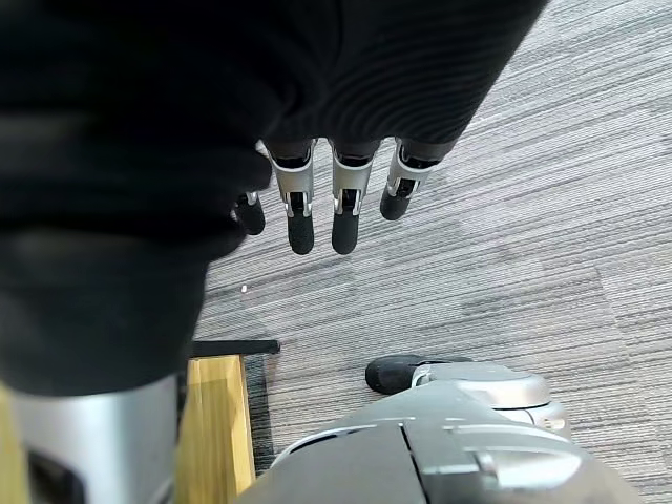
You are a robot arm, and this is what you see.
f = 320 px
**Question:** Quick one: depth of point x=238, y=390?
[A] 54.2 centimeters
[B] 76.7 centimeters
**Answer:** A

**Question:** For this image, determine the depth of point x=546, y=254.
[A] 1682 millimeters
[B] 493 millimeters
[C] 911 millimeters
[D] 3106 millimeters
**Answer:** B

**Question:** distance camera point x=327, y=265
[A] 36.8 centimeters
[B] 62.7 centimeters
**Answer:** B

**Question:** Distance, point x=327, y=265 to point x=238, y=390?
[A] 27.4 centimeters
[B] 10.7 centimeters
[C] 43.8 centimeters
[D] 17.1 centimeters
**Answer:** A

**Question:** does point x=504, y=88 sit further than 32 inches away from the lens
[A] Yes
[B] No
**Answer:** B

